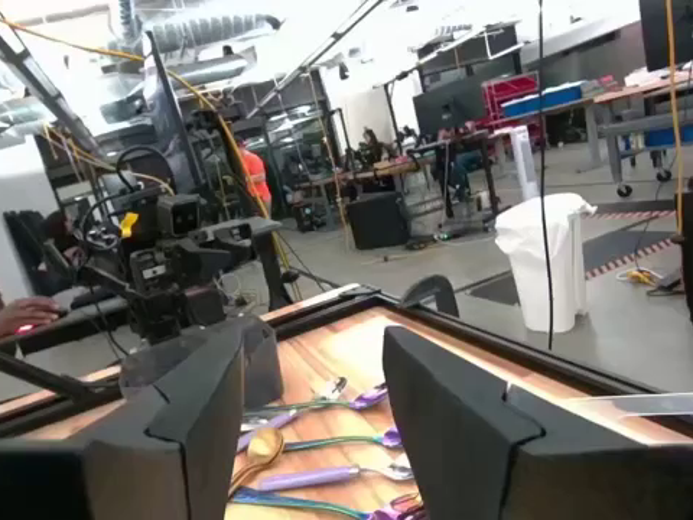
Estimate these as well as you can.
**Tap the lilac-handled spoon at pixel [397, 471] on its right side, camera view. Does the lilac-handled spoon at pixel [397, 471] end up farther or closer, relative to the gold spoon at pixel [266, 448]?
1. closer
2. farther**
1.

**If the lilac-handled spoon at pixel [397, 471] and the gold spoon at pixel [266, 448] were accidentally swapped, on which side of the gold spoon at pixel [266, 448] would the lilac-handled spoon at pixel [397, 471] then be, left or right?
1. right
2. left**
2.

